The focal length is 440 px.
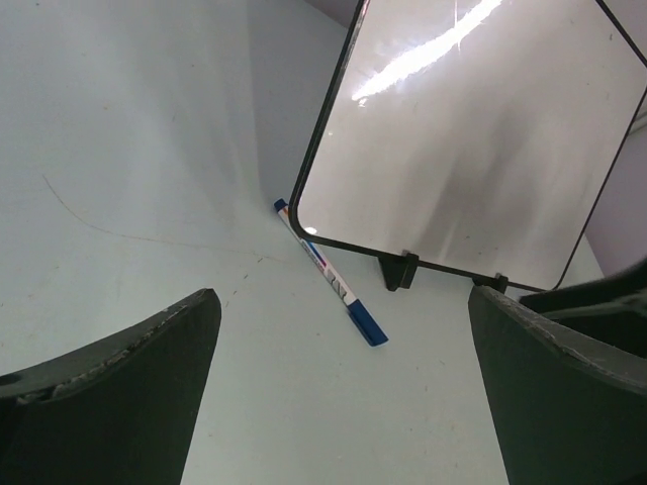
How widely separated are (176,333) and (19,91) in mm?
238

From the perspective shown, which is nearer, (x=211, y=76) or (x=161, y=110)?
(x=161, y=110)

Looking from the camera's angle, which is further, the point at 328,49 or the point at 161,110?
the point at 328,49

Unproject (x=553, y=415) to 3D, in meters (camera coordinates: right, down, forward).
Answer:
(0.047, 0.036, 0.086)

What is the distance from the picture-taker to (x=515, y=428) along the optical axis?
106mm

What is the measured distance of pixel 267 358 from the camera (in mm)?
285

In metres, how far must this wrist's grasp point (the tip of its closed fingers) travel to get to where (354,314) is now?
0.201

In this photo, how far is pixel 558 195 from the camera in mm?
476

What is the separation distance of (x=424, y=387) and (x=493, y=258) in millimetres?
169

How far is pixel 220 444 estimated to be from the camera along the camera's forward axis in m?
0.243

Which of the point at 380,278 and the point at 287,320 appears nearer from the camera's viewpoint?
the point at 287,320

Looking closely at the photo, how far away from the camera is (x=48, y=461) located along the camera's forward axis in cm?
6.8

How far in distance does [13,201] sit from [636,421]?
0.279 meters

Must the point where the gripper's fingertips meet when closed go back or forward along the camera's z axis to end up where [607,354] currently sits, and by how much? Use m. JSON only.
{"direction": "back", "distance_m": 0.066}

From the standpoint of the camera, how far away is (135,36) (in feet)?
1.143

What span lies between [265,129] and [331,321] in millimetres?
180

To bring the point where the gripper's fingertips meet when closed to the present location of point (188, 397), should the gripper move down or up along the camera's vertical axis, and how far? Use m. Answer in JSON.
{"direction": "down", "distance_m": 0.025}

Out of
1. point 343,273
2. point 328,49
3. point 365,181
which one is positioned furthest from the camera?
point 328,49

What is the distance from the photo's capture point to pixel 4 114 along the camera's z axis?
257 mm

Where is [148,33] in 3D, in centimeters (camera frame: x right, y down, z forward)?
(-14.1, -16.9, 35.8)

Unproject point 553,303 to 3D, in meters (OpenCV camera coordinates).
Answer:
(0.179, 0.047, 0.326)

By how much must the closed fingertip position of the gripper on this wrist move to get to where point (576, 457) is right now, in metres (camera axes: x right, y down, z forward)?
(0.040, 0.021, -0.071)

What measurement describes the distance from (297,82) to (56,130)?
0.252m

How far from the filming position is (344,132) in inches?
12.17

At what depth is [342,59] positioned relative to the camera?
0.291 metres

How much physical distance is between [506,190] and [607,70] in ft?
0.586

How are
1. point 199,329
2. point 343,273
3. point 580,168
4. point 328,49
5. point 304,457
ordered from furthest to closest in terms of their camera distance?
point 328,49, point 580,168, point 343,273, point 304,457, point 199,329
